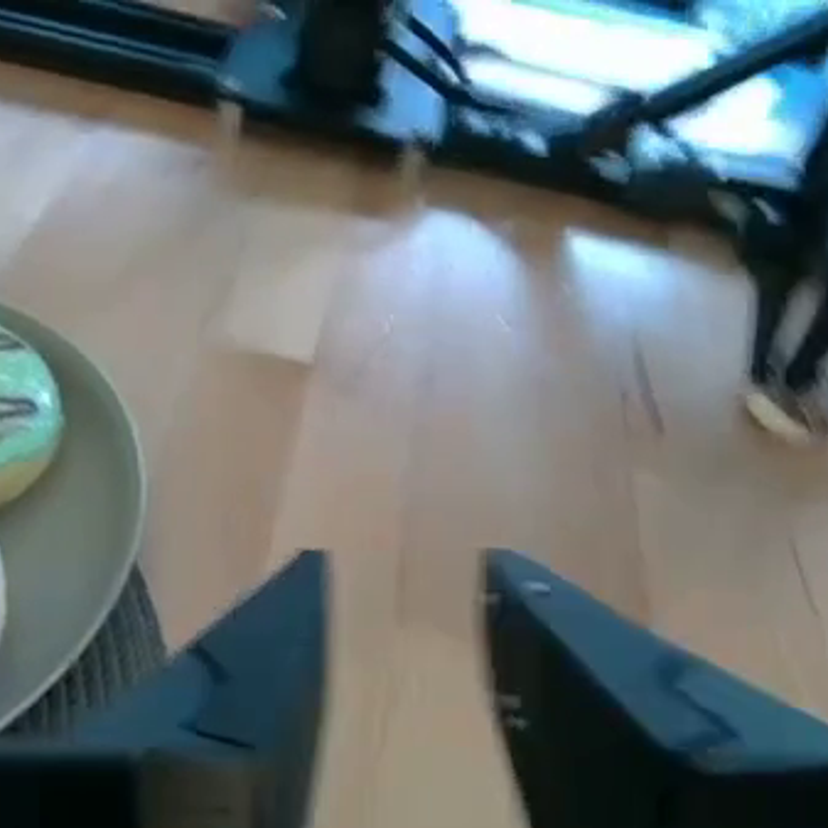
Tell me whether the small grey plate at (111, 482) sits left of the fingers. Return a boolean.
true
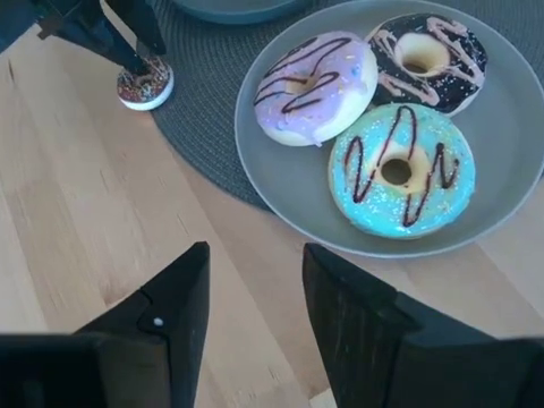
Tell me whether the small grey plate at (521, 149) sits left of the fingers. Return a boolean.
false
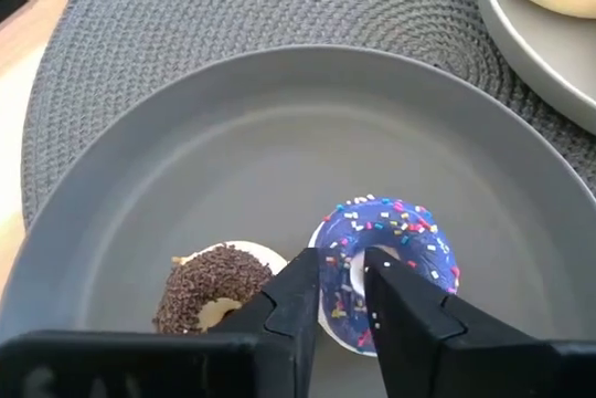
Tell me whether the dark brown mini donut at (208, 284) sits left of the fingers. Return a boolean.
true
